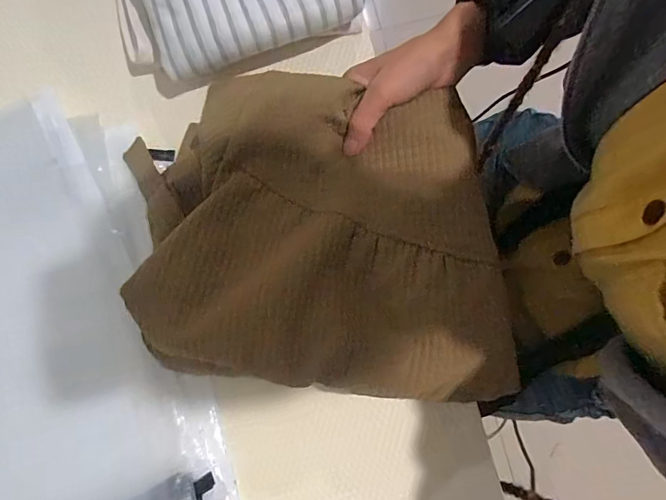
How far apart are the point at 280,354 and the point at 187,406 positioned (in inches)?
4.60

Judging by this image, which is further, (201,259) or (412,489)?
(412,489)

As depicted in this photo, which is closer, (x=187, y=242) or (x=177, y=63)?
(x=187, y=242)

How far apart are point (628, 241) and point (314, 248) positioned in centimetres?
20.5

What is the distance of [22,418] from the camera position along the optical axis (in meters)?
0.350

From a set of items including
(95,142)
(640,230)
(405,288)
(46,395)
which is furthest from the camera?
(95,142)

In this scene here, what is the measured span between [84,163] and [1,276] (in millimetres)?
127

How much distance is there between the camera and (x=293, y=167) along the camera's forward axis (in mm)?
354

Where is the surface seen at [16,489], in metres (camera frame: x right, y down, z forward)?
(-0.259, 0.195, 0.334)

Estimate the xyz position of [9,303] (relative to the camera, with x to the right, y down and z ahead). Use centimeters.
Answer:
(-29.3, 4.8, 37.0)

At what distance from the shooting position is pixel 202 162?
34.8 cm

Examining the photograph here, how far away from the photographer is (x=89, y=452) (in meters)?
0.347

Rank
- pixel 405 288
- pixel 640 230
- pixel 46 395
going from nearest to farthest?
pixel 640 230 → pixel 405 288 → pixel 46 395

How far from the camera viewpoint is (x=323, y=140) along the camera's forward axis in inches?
14.01

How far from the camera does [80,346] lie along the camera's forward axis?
1.212ft

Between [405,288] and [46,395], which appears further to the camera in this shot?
[46,395]

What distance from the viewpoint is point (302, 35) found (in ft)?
1.297

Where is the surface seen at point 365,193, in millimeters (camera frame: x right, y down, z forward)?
(26, -45, 345)

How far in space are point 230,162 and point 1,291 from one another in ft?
0.796

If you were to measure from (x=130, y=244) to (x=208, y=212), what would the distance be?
111 mm

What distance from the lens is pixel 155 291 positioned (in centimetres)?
31.1

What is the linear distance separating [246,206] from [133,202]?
131mm

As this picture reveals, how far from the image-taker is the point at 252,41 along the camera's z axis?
382 mm
